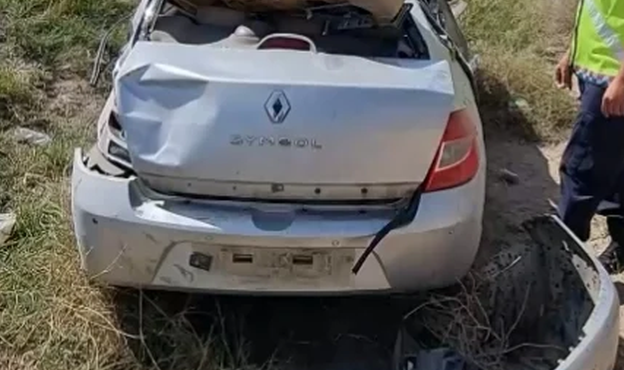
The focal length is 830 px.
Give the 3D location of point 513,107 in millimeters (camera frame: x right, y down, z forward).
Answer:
(1486, -569, 6003)

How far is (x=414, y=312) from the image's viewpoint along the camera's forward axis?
3.23 metres

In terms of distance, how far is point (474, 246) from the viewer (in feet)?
9.63

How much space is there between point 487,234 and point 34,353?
217 cm

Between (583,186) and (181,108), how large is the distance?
1730mm

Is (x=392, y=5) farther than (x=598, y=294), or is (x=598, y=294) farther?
(x=392, y=5)

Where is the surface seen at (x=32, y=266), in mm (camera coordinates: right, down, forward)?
(-1164, 336, 3608)

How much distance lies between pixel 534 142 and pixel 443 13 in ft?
4.61

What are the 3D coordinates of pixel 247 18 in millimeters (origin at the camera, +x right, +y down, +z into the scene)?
(-297, -777, 3840)

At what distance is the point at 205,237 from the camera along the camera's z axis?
274 centimetres

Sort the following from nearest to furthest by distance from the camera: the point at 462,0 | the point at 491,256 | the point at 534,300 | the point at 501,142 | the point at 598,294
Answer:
the point at 598,294 < the point at 534,300 < the point at 491,256 < the point at 501,142 < the point at 462,0

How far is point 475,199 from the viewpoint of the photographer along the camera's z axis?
2921 mm

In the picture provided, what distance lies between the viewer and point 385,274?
9.18 ft

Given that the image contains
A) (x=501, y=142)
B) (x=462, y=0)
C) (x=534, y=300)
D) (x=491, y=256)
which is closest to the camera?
(x=534, y=300)

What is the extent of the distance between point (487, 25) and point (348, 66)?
18.7 ft

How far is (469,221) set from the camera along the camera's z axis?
2879 mm

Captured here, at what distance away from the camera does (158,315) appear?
3233 mm

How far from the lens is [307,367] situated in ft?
10.6

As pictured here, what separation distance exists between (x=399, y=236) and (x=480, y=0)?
6756 mm

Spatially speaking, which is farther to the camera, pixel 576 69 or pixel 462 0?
pixel 462 0

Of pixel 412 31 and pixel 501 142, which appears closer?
pixel 412 31

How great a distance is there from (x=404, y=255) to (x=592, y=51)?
50.6 inches

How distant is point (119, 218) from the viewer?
2.82m
